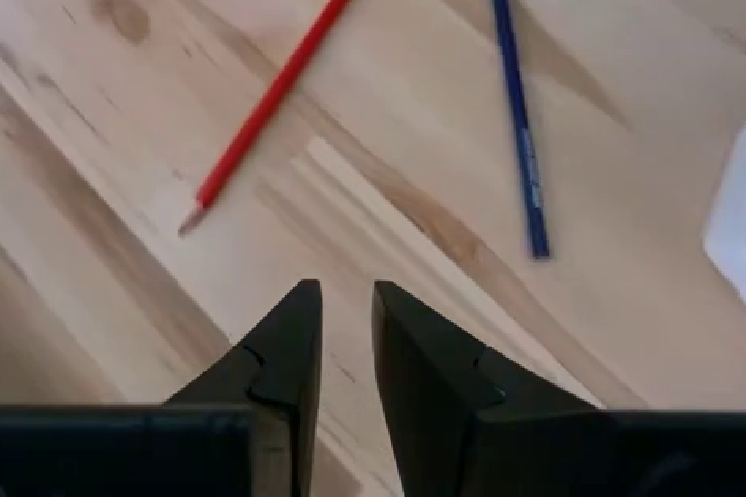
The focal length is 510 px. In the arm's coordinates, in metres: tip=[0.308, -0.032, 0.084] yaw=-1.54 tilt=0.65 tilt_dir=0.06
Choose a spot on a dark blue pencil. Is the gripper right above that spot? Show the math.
Dark blue pencil: at (502, 10)
Going straight down, the gripper lands at: (339, 339)
Gap right in the image: about 0.082 m
Gap up in the image: about 0.155 m
Image right, in the arm's axes = (cos(yaw), sin(yaw)) = (cos(-1.54), sin(-1.54)) = (0.031, -1.000)
Image up, in the arm's axes = (-sin(yaw), cos(yaw)) = (1.000, 0.031)
Move = gap right * image right + gap up * image up = 0.082 * (0.031, -1.000) + 0.155 * (1.000, 0.031) = (0.158, -0.077) m
New position = tip + move = (0.308, -0.032) + (0.158, -0.077) = (0.466, -0.109) m
Distance to move = sqrt(0.158^2 + (-0.077)^2) = 0.176 m
Lined up (within 0.02 m)? 0.176 >= 0.02, so no
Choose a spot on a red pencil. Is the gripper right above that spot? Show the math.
Red pencil: at (212, 188)
Going straight down, the gripper lands at: (339, 339)
Gap right in the image: about -0.053 m
Gap up in the image: about 0.064 m
Image right, in the arm's axes = (cos(yaw), sin(yaw)) = (cos(-1.54), sin(-1.54)) = (0.031, -1.000)
Image up, in the arm's axes = (-sin(yaw), cos(yaw)) = (1.000, 0.031)
Move = gap right * image right + gap up * image up = -0.053 * (0.031, -1.000) + 0.064 * (1.000, 0.031) = (0.062, 0.055) m
New position = tip + move = (0.308, -0.032) + (0.062, 0.055) = (0.370, 0.023) m
Distance to move = sqrt(0.062^2 + 0.055^2) = 0.083 m
Lined up (within 0.02 m)? 0.083 >= 0.02, so no
